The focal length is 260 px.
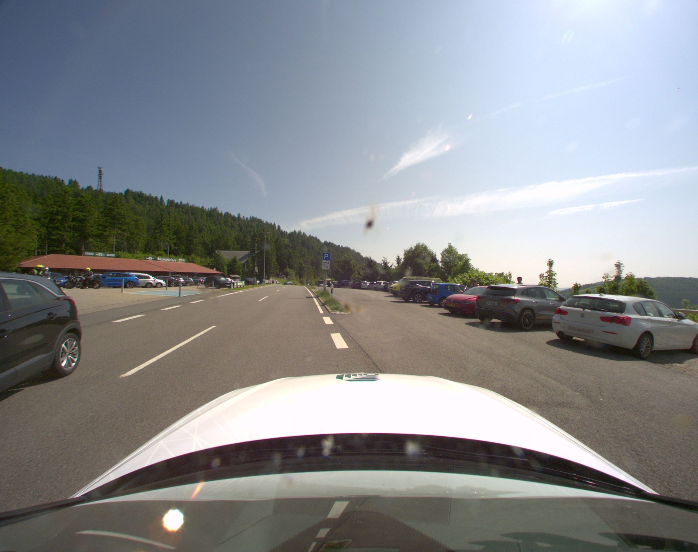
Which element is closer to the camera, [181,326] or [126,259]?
[181,326]

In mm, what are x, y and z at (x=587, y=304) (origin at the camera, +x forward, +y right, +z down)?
(7108, 6370, 811)

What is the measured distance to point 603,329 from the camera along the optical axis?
20.4ft

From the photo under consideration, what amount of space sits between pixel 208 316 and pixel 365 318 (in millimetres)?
6032

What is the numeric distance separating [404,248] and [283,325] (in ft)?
134

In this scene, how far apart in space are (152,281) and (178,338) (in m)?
31.7

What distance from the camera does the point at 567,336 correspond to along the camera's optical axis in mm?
7556

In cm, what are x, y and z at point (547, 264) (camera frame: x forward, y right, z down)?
(1972, 1465, -76)

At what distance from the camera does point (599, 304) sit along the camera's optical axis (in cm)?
756

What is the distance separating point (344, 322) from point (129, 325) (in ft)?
21.9

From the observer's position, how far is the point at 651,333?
625cm

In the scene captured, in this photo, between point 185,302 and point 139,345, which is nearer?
point 139,345

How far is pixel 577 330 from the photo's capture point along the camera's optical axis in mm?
6717

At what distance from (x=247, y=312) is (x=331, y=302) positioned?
4.39m

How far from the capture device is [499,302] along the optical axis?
30.1ft

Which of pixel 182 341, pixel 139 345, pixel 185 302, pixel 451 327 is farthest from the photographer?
pixel 185 302

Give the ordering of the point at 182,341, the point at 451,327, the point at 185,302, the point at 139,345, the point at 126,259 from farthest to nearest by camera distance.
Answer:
1. the point at 126,259
2. the point at 185,302
3. the point at 451,327
4. the point at 182,341
5. the point at 139,345

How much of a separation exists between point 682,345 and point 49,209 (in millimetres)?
124335

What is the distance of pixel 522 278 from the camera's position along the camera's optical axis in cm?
1189

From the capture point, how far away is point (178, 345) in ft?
18.9

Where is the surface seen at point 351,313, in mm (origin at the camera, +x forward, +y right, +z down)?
(11390, -115, 1656)

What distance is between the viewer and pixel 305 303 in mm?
14891

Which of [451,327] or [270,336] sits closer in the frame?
[270,336]
